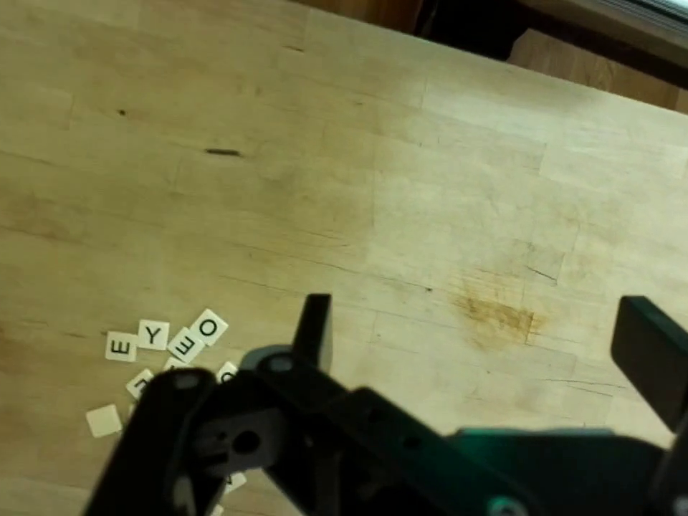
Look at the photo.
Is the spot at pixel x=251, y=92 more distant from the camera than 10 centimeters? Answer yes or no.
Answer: Yes
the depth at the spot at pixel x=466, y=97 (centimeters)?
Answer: 35.2
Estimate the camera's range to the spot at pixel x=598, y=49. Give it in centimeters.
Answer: 49.5
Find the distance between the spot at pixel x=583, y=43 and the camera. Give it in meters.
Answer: 0.490
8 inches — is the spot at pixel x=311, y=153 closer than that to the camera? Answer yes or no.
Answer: No
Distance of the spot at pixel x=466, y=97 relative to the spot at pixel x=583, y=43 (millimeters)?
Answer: 222
